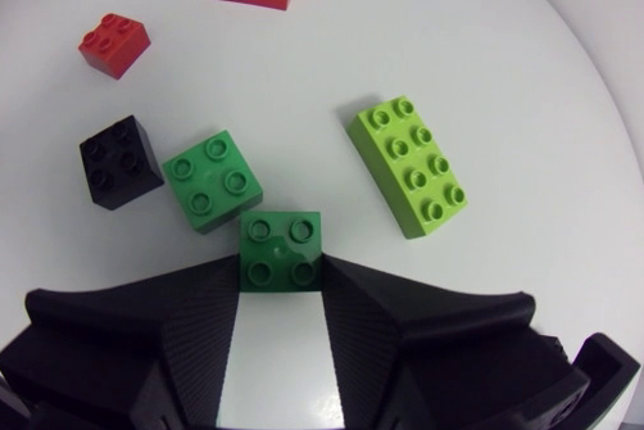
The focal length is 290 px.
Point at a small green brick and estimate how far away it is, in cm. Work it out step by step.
Location: (212, 179)
Edge pixels: (178, 202), (247, 162)
Apparent size = √((247 − 178)² + (202 − 162)²) = 80 px
Physical size ≈ 3.2 cm
Depth = focal length × physical size ÷ apparent size = 290 × 3.2 ÷ 80 = 11.6 cm
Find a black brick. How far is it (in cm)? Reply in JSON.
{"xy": [122, 162], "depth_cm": 11.0}
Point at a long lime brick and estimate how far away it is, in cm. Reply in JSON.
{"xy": [411, 163], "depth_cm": 12.3}
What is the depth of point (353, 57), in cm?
15.9
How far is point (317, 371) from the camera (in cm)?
11.4
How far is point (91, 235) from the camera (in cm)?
11.9
